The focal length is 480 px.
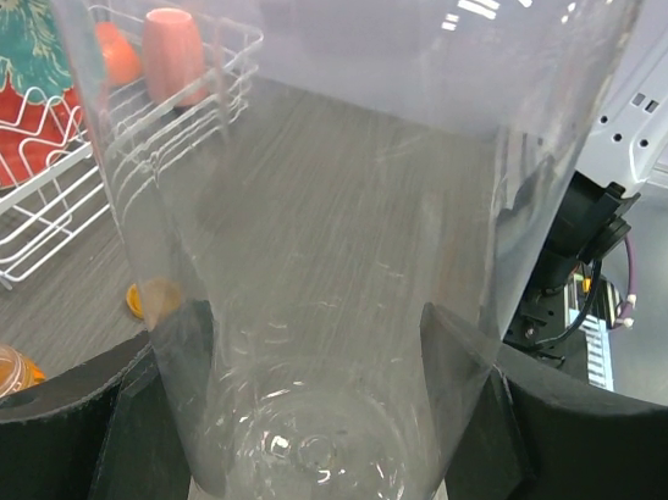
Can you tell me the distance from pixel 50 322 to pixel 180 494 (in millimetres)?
353

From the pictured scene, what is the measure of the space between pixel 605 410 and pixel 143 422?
7.7 cm

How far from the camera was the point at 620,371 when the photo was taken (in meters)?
0.454

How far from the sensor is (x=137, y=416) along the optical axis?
86mm

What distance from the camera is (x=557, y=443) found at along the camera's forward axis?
0.064m

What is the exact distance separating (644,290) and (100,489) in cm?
59.8

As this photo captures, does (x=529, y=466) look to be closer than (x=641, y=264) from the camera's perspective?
Yes

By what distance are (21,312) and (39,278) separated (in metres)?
0.038

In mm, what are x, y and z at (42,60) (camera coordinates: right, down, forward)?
(-293, -191, 474)

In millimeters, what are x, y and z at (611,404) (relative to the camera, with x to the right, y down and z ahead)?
(41, 23, 71)

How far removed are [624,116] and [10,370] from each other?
445 millimetres

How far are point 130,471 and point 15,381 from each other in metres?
0.229

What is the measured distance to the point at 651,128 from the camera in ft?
1.160

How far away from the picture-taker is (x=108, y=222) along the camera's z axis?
1.576 feet

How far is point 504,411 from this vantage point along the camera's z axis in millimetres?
81

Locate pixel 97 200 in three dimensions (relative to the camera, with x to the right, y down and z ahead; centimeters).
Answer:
(-24.6, -5.1, 49.3)

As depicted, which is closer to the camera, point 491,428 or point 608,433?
point 608,433

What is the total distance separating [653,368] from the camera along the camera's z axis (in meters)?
0.461

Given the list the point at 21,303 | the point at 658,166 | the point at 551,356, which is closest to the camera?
the point at 21,303

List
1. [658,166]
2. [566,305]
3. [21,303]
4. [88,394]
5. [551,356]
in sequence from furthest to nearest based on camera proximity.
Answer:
1. [658,166]
2. [566,305]
3. [551,356]
4. [21,303]
5. [88,394]

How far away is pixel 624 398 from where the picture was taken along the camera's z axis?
2.98 inches

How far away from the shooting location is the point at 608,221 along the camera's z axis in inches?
15.58
